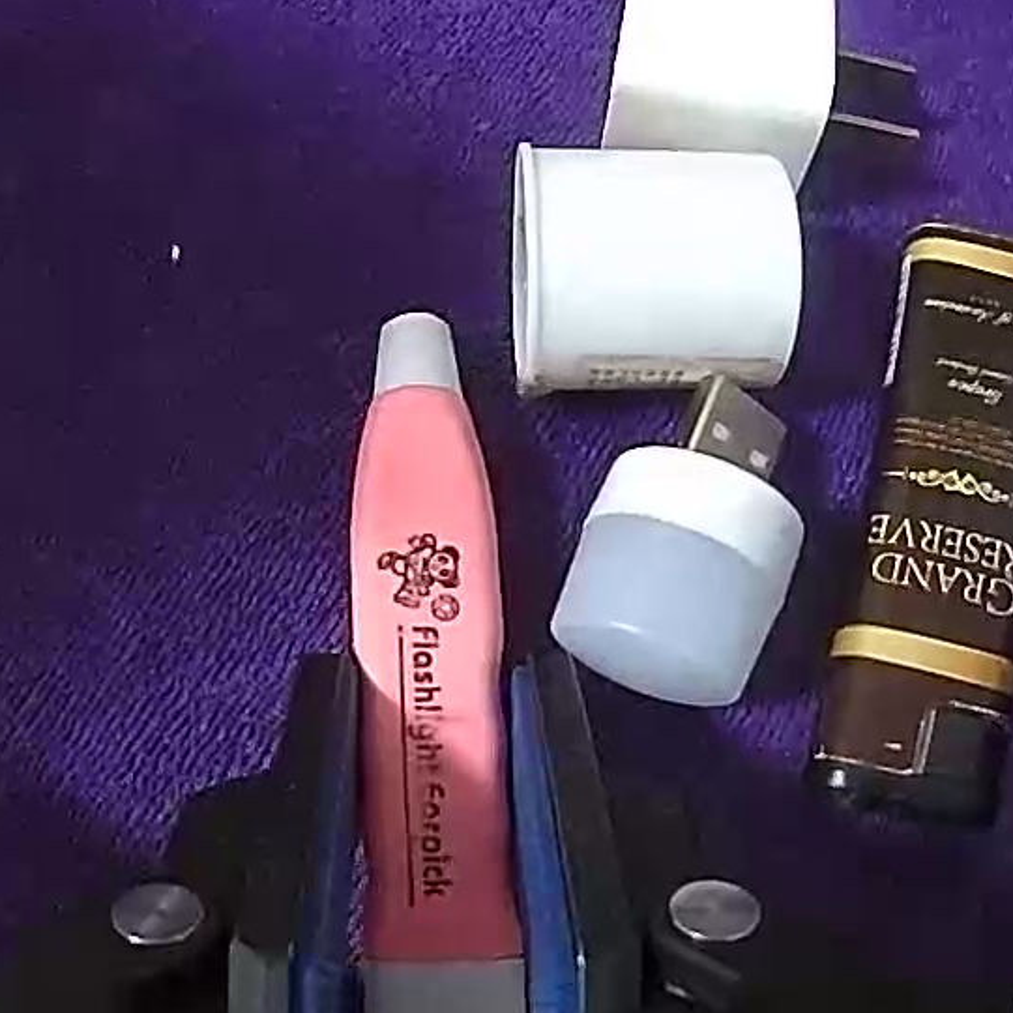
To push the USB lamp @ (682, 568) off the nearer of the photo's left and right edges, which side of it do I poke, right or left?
Left.

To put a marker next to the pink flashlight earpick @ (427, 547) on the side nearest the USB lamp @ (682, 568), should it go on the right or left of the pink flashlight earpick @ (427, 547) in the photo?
Right.

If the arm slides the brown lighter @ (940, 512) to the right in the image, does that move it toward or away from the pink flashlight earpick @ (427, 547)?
Away from.

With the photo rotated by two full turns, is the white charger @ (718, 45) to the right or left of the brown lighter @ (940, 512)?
Left.

